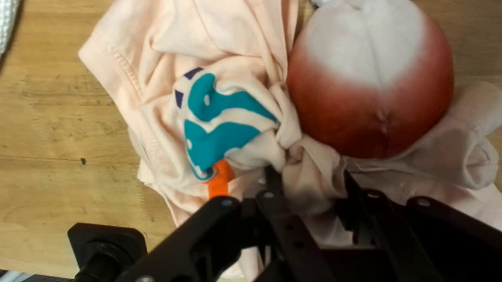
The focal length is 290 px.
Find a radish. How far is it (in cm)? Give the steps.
Pixel: (370, 86)
Edges: (288, 79), (453, 79)
Size in pixels = 453 - 288 = 165 px
Actual size ≈ 8.0 cm
Distance = focal length · actual size / size in pixels = 290 · 8.0 / 165 = 14.1 cm
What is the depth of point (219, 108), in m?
0.143
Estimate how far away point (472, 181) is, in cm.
14.4
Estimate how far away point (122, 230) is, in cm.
26.9
